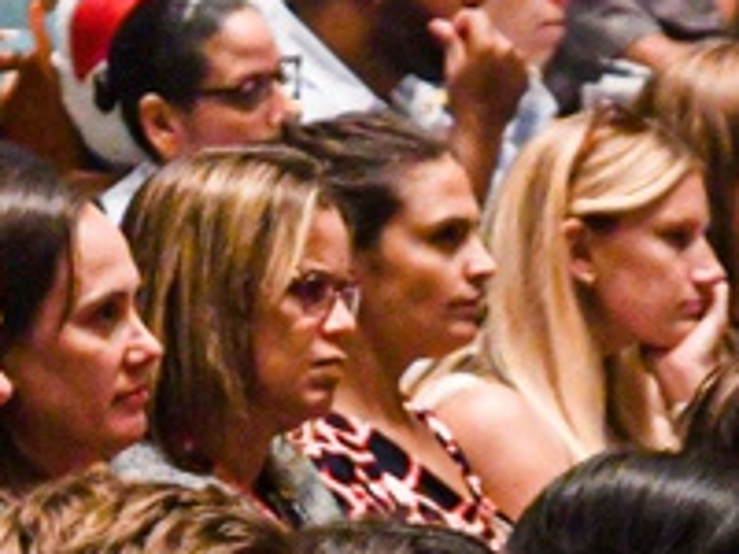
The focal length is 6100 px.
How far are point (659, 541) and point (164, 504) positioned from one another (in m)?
0.95

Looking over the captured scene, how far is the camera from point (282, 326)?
5.33 metres

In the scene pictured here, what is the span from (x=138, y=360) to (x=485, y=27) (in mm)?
2516

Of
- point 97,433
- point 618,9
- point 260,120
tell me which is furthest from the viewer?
point 618,9

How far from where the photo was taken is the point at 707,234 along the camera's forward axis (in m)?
7.12

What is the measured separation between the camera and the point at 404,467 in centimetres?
580

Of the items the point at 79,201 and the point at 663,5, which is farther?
the point at 663,5

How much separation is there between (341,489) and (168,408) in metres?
0.28

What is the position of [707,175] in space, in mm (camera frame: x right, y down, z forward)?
(394, -118, 7112)

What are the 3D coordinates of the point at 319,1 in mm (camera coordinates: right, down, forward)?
(-66, -362, 8032)

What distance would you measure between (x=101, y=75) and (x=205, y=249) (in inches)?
73.5

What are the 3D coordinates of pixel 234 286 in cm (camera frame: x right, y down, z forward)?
(-12, 1, 537)

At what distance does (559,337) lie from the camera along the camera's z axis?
639 cm

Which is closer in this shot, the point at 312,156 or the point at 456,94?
the point at 312,156

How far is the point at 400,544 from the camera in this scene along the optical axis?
4.14 m

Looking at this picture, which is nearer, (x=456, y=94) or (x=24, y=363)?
(x=24, y=363)

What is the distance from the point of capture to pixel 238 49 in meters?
6.94

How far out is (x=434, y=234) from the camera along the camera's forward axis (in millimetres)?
5960

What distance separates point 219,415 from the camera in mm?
5344

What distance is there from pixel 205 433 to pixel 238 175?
0.82ft

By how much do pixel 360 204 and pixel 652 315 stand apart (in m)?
0.52

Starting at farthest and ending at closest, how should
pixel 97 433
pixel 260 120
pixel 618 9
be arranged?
pixel 618 9 → pixel 260 120 → pixel 97 433

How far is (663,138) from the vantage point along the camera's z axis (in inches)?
260
